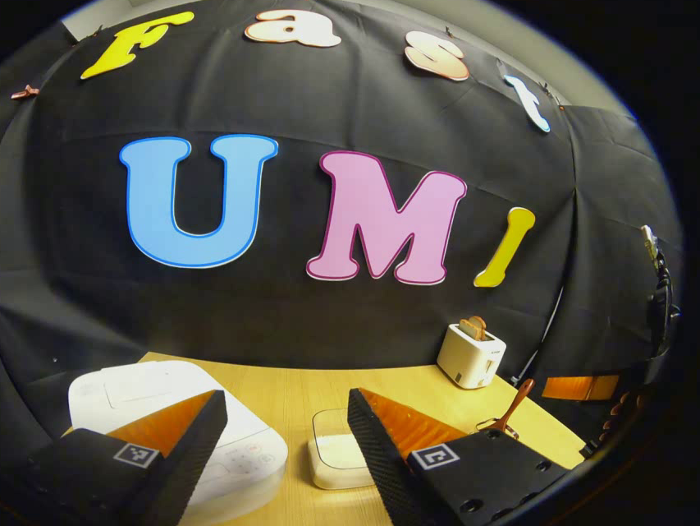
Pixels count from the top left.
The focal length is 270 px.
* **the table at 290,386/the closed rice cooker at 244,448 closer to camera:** The closed rice cooker.
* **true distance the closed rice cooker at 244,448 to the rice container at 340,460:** 224 millimetres.
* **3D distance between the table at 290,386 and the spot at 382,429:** 579 millimetres.
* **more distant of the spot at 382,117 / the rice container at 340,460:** The spot at 382,117.
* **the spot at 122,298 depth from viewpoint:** 440 millimetres.
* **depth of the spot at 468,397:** 582 millimetres.
